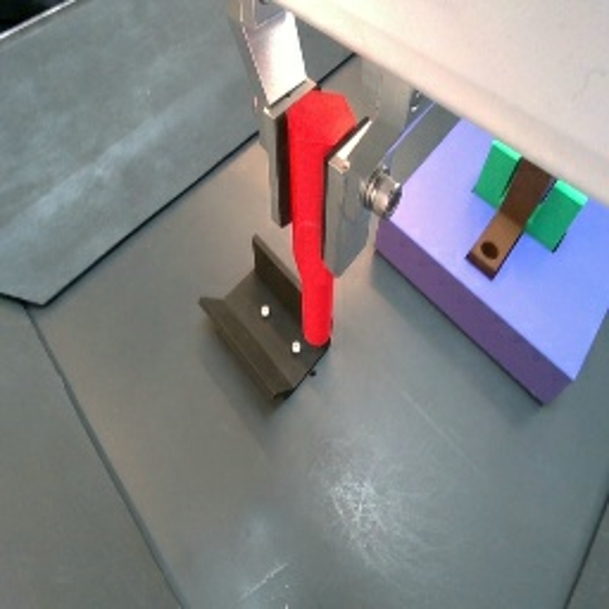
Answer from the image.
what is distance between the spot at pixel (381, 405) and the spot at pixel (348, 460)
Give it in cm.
5.7 cm
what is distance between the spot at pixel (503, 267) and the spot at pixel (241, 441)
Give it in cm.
30.9 cm
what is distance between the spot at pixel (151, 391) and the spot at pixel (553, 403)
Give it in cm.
42.8 cm
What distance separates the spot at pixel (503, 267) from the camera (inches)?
Roughly 15.6 in from the viewpoint.
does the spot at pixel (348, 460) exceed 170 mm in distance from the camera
Yes
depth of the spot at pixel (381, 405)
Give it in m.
Close to 0.389 m.
